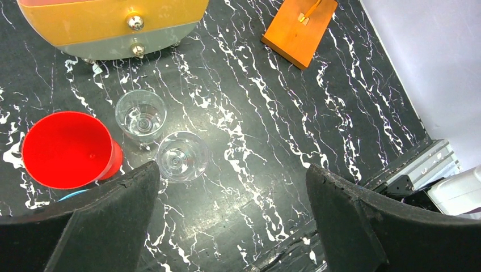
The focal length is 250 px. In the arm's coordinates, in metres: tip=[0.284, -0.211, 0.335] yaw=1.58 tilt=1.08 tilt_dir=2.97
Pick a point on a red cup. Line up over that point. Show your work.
Red cup: pixel (72, 155)
Going straight down, the gripper lands at: (177, 177)
Offset right in the image: about -0.150 m
Offset up in the image: about 0.024 m
Image right, in the arm's axes = (cos(yaw), sin(yaw)) = (cos(1.58), sin(1.58)) = (-0.009, 1.000)
Image up, in the arm's axes = (-sin(yaw), cos(yaw)) = (-1.000, -0.009)
Move = offset right * image right + offset up * image up = -0.150 * (-0.009, 1.000) + 0.024 * (-1.000, -0.009) = (-0.023, -0.150) m
Target = tip + move = (0.284, -0.211) + (-0.023, -0.150) = (0.261, -0.361) m
Distance to move = sqrt((-0.023)^2 + (-0.150)^2) = 0.152 m
Lined up before the move (within 0.02 m)? 0.152 >= 0.02, so no
